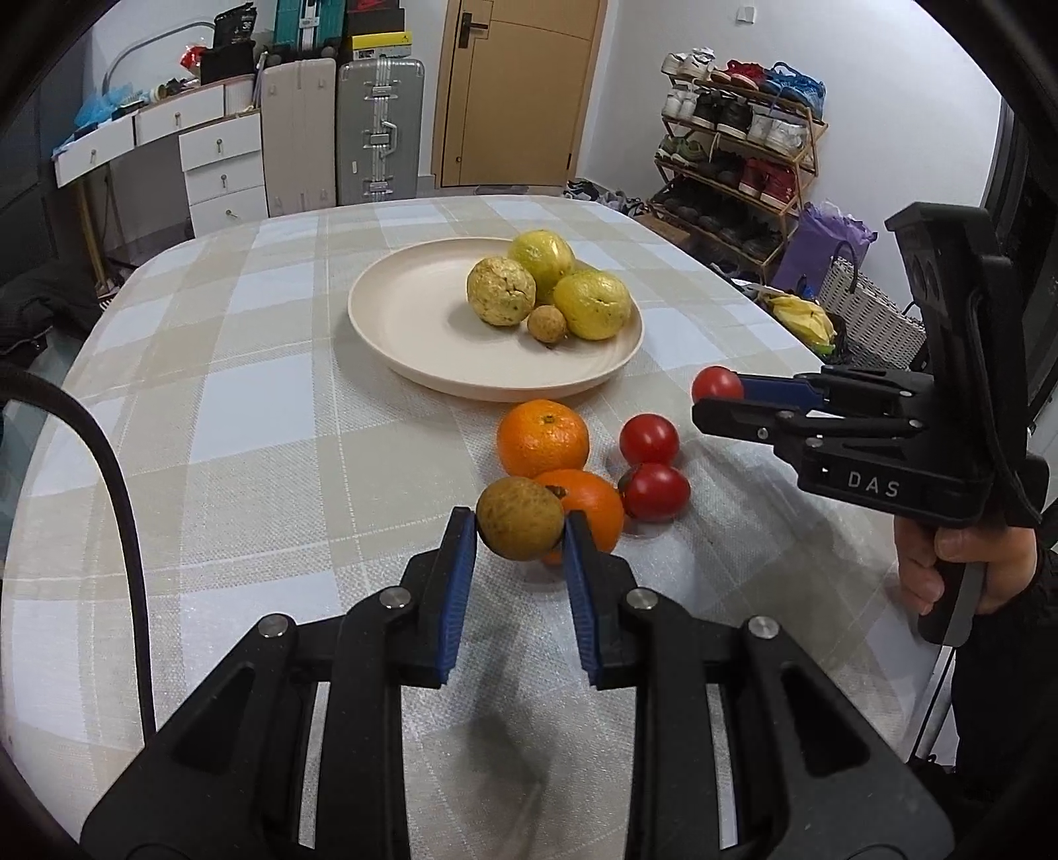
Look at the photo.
Question: Which side of the image centre has room free of the shoe rack seen at [806, 163], right or left? Format: JSON
Answer: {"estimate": "left"}

Question: If you counted objects on each side of the photo's vertical midline, which side's count, right or left, would include the shoe rack seen at [806, 163]? Format: JSON
Answer: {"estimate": "right"}

